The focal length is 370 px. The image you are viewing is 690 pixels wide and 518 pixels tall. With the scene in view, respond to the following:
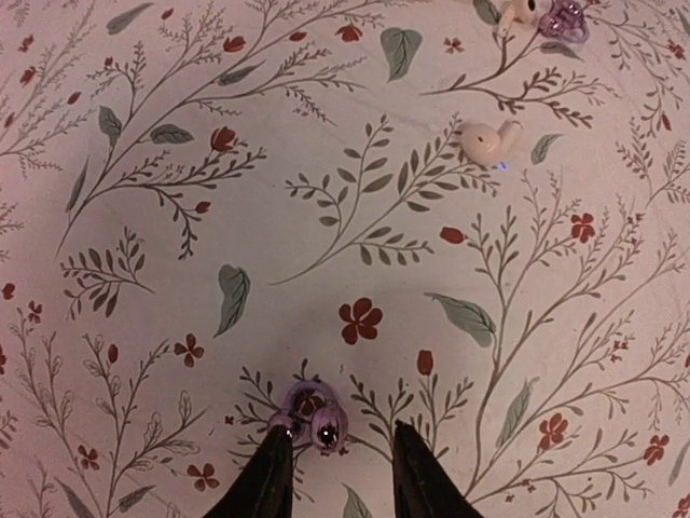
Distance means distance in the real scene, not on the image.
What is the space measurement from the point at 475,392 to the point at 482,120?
0.11 m

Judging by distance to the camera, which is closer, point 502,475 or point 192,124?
point 502,475

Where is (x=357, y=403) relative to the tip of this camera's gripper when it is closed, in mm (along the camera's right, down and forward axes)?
(5, 4, 36)

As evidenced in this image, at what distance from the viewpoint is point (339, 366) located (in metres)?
0.13

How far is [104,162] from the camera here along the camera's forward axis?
0.482ft

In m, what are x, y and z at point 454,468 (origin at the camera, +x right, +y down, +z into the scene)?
(0.045, 0.085, 0.124)

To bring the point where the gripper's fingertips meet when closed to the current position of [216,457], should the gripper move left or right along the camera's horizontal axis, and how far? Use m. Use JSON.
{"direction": "left", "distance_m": 0.051}

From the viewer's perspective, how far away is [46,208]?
0.14 metres

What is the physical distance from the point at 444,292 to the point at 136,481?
15.8 centimetres

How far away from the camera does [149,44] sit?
0.513 ft

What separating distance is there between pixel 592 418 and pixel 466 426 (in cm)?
6.2

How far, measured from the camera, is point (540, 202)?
0.455 feet

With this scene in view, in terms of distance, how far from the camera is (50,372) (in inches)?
5.25

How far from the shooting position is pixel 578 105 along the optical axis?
145 mm

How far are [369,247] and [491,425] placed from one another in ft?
0.28

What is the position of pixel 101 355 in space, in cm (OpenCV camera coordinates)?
(-10.5, 4.5, 13.4)

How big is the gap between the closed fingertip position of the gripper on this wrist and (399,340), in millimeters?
48

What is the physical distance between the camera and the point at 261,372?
13.2 centimetres

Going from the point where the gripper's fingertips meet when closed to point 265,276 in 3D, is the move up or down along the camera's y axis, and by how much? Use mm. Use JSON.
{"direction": "up", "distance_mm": 43}

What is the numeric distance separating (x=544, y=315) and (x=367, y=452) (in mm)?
89

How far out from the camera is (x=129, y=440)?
12.8cm

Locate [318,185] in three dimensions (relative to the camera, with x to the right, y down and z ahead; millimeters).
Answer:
(-9, -27, 142)
